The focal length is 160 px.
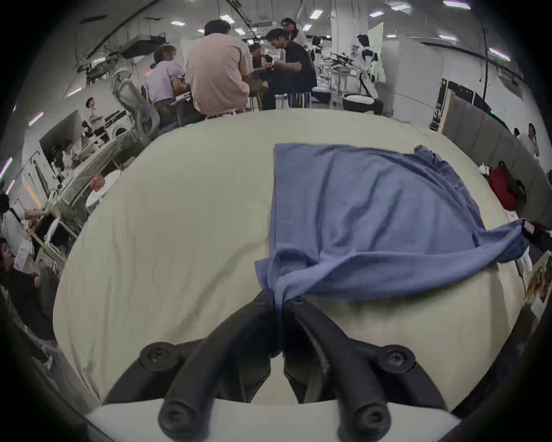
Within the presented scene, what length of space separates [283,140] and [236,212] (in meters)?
0.325

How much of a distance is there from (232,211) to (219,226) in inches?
1.54

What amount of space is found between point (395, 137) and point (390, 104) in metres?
2.861

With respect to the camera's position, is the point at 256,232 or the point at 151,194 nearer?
the point at 256,232

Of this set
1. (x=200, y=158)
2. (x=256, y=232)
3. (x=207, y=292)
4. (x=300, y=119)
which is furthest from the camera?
(x=300, y=119)

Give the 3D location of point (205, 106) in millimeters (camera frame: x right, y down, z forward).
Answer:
(-521, -844, 933)

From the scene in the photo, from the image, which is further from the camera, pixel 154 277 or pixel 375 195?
pixel 375 195

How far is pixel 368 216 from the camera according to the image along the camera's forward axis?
0.249 meters

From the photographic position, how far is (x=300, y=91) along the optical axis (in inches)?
55.92

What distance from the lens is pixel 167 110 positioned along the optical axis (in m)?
1.024

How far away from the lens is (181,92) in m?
1.012

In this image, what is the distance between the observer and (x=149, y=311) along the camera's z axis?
18.1cm

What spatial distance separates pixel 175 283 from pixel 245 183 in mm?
249

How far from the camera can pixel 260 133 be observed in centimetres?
54.8

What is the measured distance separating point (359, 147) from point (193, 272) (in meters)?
0.530

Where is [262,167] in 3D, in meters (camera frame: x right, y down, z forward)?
(-0.036, -0.136, 0.394)

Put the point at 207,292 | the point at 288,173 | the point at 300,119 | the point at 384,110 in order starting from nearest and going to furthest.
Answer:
the point at 207,292 → the point at 288,173 → the point at 300,119 → the point at 384,110

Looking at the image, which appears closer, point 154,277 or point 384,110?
point 154,277

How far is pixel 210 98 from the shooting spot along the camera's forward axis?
892 millimetres

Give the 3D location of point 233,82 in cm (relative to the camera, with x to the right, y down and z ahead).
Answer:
(-30.4, -97.4, 85.2)

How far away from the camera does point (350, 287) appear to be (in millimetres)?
152

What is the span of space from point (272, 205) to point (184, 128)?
908mm

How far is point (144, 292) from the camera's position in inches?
7.91
